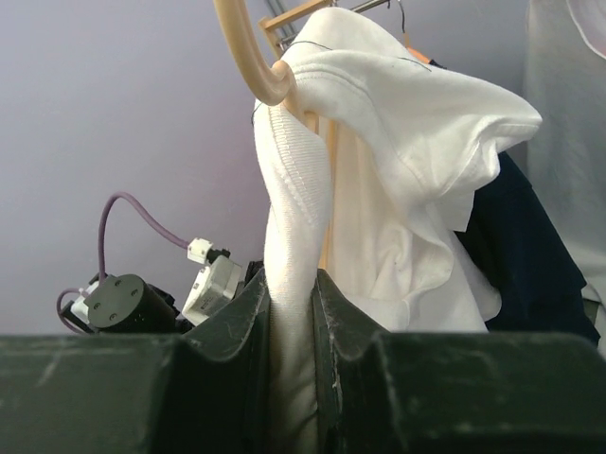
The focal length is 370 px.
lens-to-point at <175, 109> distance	0.86 metres
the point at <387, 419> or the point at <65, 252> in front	the point at <387, 419>
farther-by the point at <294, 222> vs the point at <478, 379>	0.09 metres
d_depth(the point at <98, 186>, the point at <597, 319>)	0.20 metres
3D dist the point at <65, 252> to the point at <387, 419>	0.90 metres
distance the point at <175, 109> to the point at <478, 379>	0.93 metres
